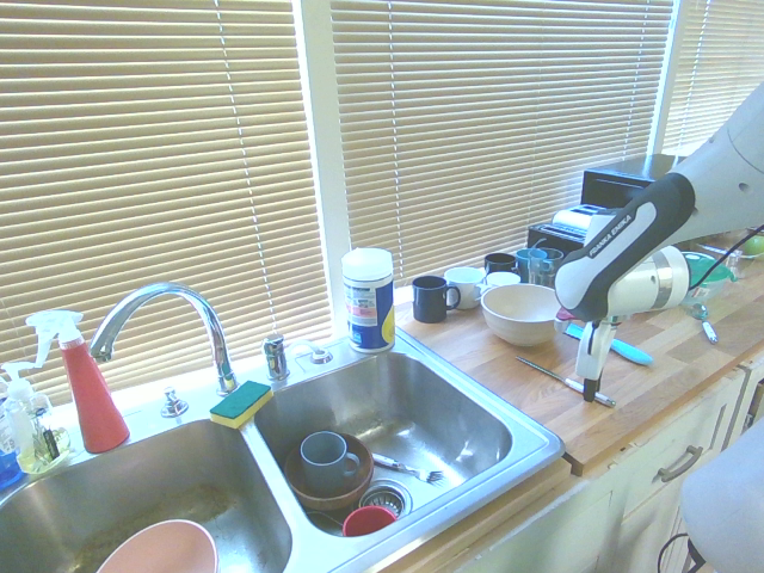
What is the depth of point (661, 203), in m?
0.499
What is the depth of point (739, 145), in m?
0.438
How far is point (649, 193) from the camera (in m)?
0.514
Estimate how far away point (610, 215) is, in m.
0.699
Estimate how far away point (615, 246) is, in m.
0.566
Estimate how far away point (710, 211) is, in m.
0.474
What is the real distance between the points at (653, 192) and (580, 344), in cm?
29.9
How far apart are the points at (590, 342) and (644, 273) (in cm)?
14.1
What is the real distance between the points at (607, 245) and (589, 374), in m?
0.255
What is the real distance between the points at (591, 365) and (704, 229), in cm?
30.6
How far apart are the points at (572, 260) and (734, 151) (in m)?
0.231
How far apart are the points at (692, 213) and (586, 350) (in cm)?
30.2
